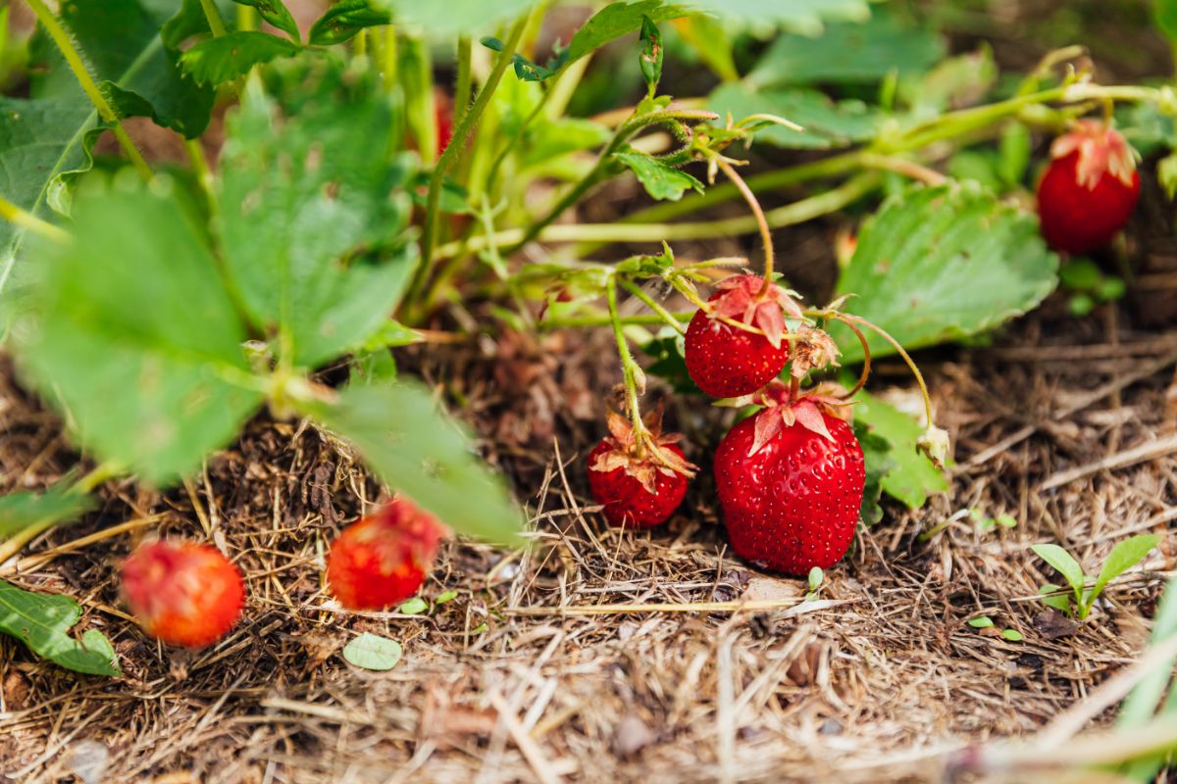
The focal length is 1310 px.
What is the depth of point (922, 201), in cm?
31.6
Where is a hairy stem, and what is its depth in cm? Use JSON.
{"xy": [455, 153], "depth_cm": 27.5}
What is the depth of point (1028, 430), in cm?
30.9
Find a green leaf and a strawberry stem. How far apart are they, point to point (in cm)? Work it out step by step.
Green leaf: pixel (137, 333), depth ≈ 20.3 cm
Strawberry stem: pixel (626, 368), depth ≈ 26.1 cm
Gap across the image ≈ 7.7 cm
Depth gap = 26.1 - 20.3 = 5.8 cm
Total distance = √(gap across the image² + depth gap²) = √(7.7² + 5.8²) = 9.6 cm
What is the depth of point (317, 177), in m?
0.22
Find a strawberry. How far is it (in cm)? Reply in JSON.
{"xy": [790, 484], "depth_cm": 26.0}
